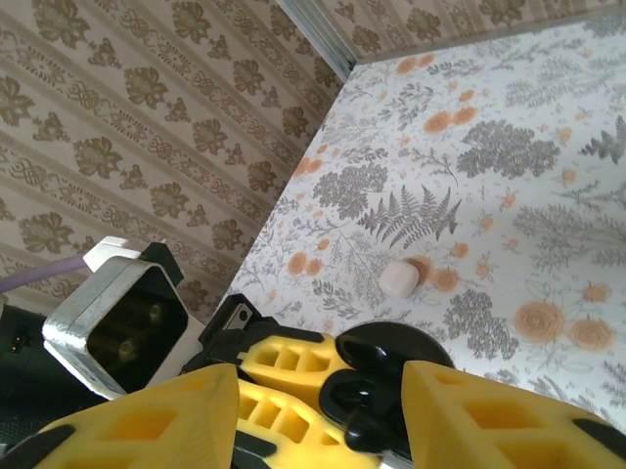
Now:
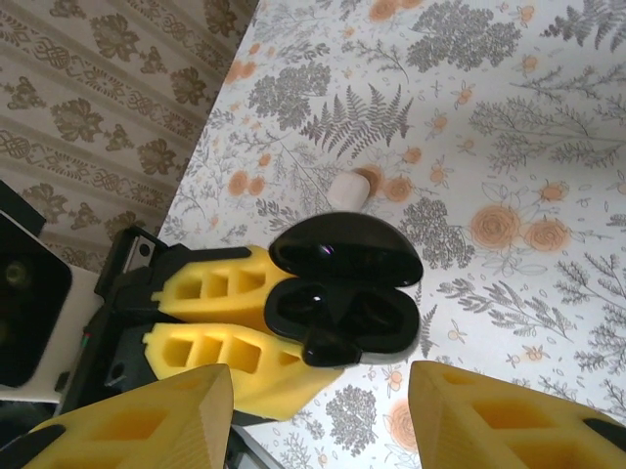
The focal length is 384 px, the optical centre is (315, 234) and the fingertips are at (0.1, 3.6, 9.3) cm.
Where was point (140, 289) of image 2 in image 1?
[231, 346]
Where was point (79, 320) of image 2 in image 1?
[182, 359]
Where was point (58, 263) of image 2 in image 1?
[181, 310]
